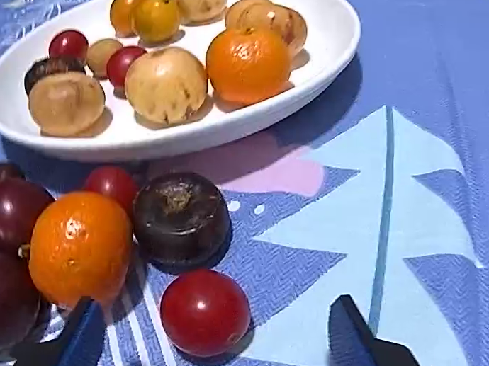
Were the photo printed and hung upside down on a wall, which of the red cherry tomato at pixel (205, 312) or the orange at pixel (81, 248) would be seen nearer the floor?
the orange
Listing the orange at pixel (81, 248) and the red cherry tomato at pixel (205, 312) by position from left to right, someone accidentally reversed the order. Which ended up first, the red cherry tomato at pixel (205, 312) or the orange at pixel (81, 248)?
the red cherry tomato
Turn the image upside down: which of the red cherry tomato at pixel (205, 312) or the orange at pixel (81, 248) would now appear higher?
the red cherry tomato
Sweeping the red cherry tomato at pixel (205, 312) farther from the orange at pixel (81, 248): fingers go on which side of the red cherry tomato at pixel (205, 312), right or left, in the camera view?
left
